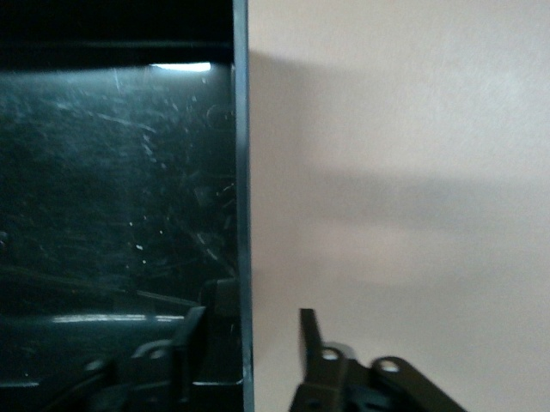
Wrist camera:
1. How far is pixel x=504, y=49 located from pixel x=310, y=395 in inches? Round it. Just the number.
8
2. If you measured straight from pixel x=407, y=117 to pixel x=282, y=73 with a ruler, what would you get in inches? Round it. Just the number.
3
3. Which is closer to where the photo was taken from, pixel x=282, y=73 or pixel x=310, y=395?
pixel x=310, y=395
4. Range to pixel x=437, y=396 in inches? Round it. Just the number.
4
